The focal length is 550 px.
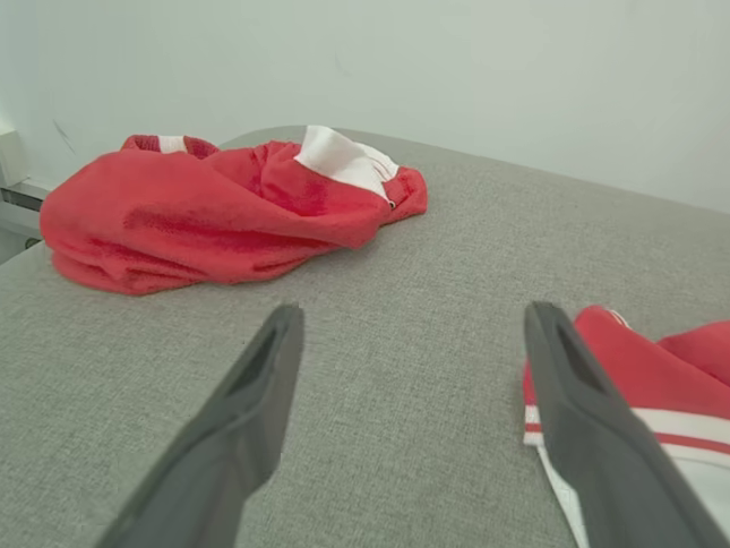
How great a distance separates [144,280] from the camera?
0.971 ft

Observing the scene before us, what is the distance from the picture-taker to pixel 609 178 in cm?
62.6

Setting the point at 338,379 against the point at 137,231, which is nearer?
the point at 338,379

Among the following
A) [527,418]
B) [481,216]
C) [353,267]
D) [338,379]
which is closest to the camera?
[527,418]

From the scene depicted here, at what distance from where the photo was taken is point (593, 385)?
0.082 metres

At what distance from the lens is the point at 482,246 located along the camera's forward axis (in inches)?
13.50

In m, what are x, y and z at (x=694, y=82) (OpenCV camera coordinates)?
(0.347, -0.203, 0.553)

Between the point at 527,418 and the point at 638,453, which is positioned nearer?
the point at 638,453

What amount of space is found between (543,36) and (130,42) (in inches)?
21.51

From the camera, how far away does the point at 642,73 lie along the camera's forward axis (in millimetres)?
569

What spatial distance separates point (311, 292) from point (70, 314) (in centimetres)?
12.3

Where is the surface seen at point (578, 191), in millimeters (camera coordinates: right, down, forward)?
(176, -67, 439)

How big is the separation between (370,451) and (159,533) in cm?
16.1

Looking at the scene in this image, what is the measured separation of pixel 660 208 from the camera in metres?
0.417

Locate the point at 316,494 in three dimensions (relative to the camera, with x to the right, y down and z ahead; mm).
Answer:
(-18, 84, 205)

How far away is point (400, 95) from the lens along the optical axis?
2.215 ft

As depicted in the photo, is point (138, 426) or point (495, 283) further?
point (495, 283)

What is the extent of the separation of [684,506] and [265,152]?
30.7cm

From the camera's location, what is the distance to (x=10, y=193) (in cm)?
92.2

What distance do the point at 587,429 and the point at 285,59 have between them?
2.325 feet

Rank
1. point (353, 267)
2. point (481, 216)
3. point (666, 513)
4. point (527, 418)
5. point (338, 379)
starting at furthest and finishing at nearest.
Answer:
point (481, 216) → point (353, 267) → point (338, 379) → point (527, 418) → point (666, 513)

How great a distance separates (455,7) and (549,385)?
0.612 metres

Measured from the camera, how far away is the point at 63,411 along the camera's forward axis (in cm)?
23.8
